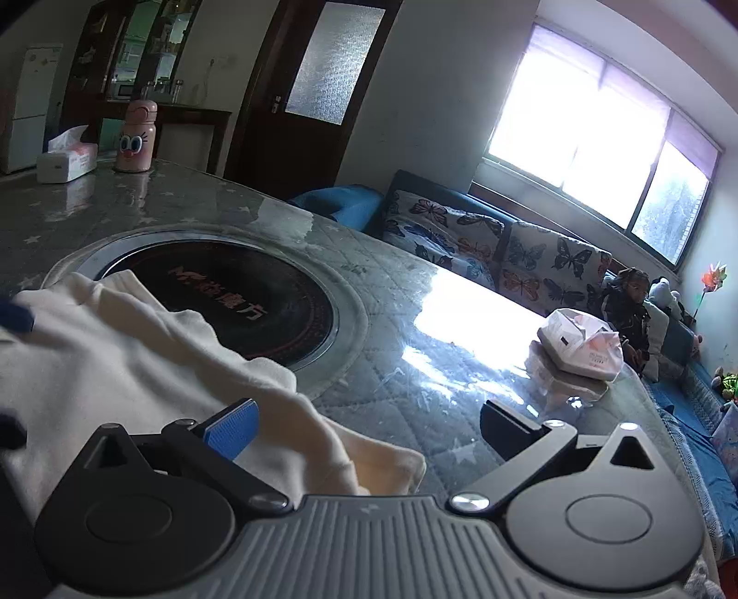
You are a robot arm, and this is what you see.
farther from camera (the point at (405,344) vs the point at (333,488)) ... point at (405,344)
the point at (635,199) depth estimate (inches) ... 81
lens-to-point at (566,152) distance (inches) ... 83
